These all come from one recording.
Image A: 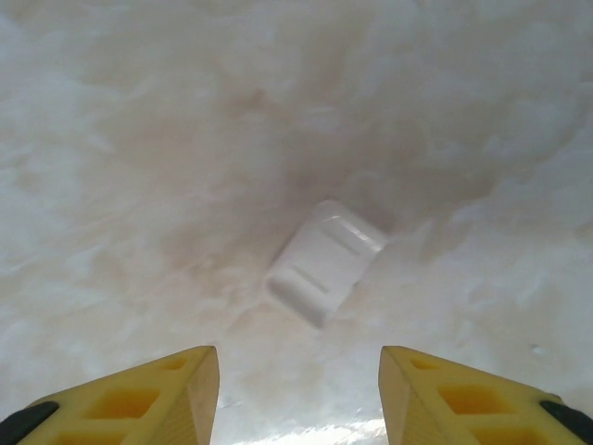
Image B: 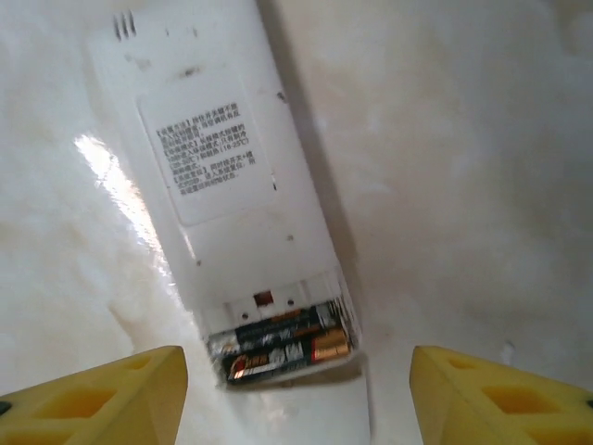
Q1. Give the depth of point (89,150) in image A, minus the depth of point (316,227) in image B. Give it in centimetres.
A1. 8.4 centimeters

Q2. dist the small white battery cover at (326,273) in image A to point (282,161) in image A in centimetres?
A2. 6.0 centimeters

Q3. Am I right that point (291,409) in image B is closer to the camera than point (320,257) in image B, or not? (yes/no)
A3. no

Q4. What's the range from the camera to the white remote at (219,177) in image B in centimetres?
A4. 10.9 centimeters

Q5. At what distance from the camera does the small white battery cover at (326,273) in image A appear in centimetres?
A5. 17.8 centimeters

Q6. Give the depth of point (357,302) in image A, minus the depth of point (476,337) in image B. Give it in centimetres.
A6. 4.5 centimeters

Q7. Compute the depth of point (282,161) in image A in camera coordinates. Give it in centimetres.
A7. 18.2 centimeters

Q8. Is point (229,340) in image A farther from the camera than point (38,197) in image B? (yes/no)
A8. yes

